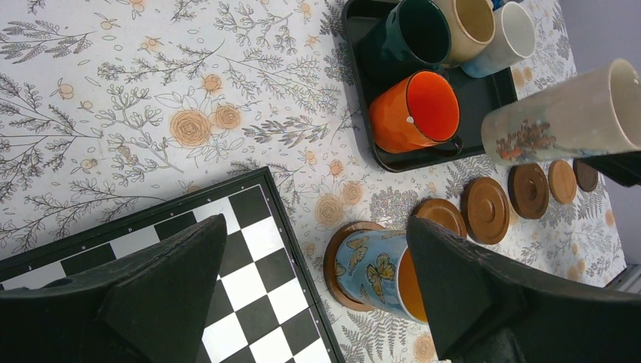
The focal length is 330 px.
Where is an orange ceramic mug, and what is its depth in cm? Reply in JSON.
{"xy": [404, 105], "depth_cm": 36.6}
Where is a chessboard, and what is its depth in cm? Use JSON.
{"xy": [267, 325], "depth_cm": 32.6}
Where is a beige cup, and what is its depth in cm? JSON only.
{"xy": [468, 14], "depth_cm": 46.6}
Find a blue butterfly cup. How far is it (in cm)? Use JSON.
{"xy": [375, 266], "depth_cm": 30.8}
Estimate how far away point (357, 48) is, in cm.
44.5
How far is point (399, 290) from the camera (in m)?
0.28
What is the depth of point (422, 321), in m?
0.29
